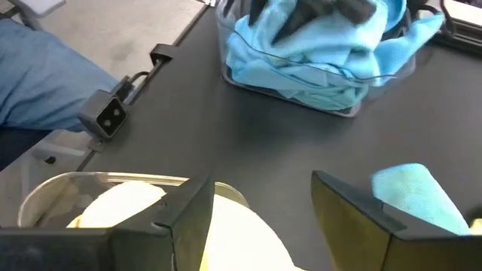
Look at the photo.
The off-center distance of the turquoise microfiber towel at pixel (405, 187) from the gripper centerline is 168mm right.
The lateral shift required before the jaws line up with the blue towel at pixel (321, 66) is 81mm right.
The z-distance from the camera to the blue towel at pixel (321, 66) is 280mm.
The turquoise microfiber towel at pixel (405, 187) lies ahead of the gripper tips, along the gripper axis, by 133mm.
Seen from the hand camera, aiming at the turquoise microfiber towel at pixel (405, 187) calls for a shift down.
